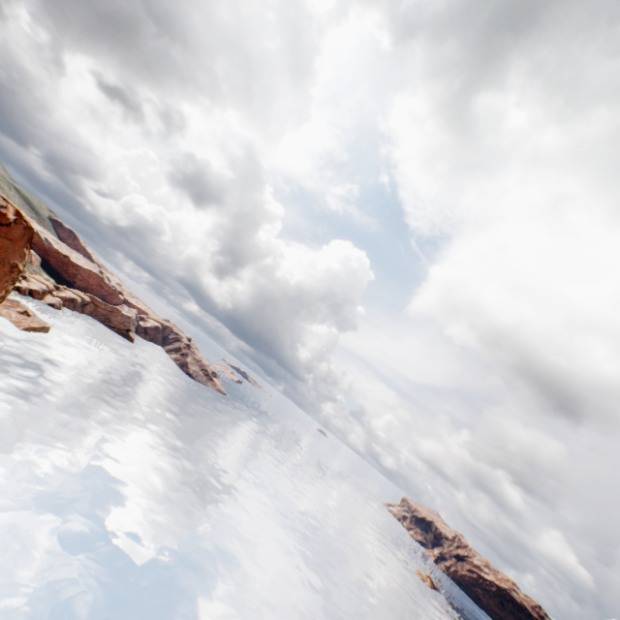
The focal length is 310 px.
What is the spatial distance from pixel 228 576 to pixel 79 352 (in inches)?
2313

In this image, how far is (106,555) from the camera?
30047mm

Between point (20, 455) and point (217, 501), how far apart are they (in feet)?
101

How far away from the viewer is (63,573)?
25922 mm

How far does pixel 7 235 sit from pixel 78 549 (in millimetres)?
42638

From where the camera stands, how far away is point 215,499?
178 feet

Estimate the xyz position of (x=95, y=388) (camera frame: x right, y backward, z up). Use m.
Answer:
(-41.70, -60.25, -15.34)

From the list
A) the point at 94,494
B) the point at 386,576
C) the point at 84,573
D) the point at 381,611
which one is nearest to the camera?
the point at 84,573

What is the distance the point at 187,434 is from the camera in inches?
2830

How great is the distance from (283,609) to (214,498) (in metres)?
20.0

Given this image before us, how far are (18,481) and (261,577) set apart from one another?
32.7 meters

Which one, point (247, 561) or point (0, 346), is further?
point (0, 346)

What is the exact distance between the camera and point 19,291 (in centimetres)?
7744

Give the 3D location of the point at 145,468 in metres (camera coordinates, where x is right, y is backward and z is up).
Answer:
(-25.41, -47.97, -24.51)

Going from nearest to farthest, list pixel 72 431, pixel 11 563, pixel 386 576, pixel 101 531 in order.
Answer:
pixel 11 563 → pixel 101 531 → pixel 72 431 → pixel 386 576

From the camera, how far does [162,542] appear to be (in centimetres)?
3669

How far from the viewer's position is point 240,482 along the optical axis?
68.1m

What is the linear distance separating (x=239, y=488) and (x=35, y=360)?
4514 centimetres

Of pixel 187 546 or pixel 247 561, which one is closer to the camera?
pixel 187 546

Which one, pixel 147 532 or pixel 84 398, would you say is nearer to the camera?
pixel 147 532

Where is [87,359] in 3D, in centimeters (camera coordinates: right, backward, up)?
(-5056, -7050, -1135)

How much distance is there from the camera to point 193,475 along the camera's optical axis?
185 feet

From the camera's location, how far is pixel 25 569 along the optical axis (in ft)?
79.6
